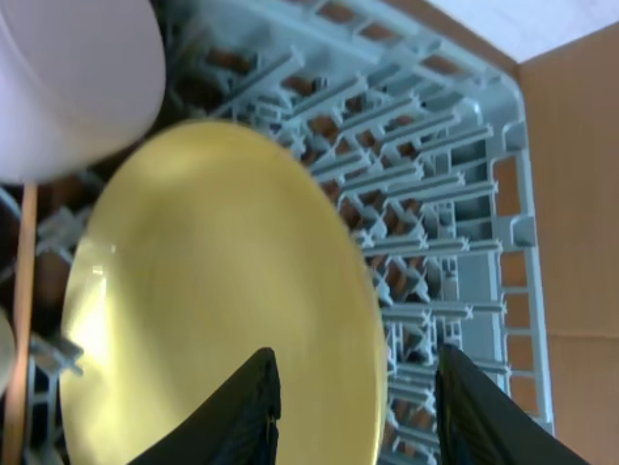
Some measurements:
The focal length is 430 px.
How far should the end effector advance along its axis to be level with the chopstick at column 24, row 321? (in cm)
9.2 cm.

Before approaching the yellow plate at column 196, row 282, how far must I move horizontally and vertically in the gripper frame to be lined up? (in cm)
6.8 cm to the left and 2.9 cm down.

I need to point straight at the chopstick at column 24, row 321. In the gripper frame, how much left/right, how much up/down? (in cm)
15.7 cm to the left and 5.4 cm down.

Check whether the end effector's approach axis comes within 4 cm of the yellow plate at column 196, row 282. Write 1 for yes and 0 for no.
0

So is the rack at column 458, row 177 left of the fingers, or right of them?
Right.

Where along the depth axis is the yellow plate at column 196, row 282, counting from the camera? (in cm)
18.8 cm.

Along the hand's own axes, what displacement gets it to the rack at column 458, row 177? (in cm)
9.8 cm to the right, 5.0 cm down and 30.4 cm forward.

